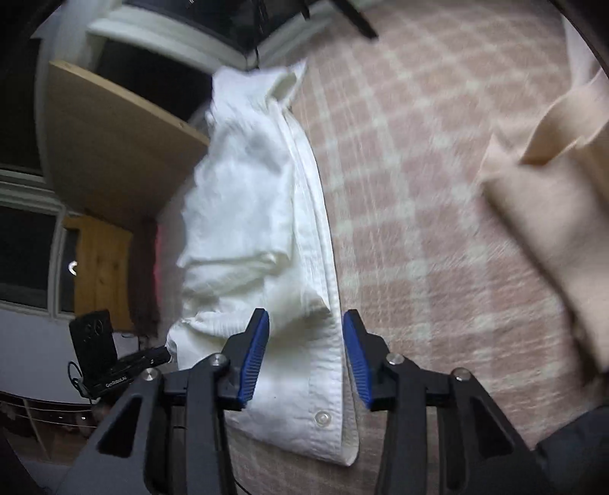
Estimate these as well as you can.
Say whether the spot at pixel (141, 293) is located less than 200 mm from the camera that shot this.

no

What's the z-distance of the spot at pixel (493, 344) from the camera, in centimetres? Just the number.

9.3

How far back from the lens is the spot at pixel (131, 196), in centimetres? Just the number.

44.9

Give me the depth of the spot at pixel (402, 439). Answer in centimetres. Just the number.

4.2

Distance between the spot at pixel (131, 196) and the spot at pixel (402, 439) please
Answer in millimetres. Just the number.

637

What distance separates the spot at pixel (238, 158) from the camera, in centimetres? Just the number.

25.3

